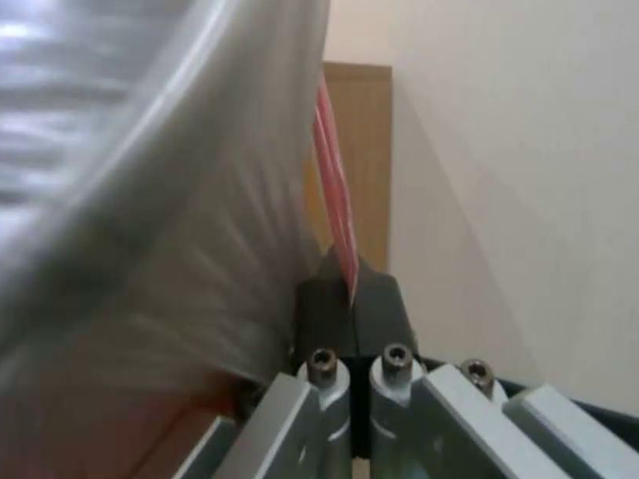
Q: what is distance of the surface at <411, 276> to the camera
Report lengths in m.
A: 0.687 m
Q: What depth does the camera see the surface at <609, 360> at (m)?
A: 0.588 m
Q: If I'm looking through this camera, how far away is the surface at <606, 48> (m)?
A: 0.499 m
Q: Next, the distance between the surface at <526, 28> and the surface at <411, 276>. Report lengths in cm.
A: 34.1 cm
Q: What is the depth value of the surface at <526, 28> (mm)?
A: 529 mm
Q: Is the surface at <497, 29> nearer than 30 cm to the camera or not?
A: no
